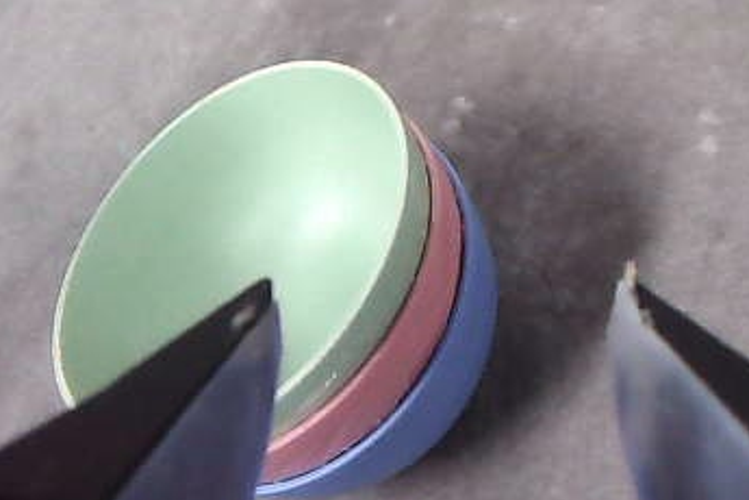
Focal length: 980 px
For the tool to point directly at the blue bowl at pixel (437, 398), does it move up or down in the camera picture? Down, as the camera sees it.
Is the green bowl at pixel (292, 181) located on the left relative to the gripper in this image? yes
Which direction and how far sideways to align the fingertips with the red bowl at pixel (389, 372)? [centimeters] For the red bowl at pixel (389, 372): 1.7 centimetres to the left.
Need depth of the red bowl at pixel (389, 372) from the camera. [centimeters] Close to 29.9 centimetres.
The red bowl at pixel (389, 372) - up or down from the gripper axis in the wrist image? Move the hand down.
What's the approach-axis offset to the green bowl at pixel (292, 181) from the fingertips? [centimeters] About 25.3 centimetres.
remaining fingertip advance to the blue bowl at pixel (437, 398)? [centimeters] About 14.1 centimetres along the axis.
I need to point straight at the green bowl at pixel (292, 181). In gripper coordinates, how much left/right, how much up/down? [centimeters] The in-plane displacement from the gripper axis to the green bowl at pixel (292, 181) amounts to 6.4 centimetres to the left and 10.1 centimetres down.
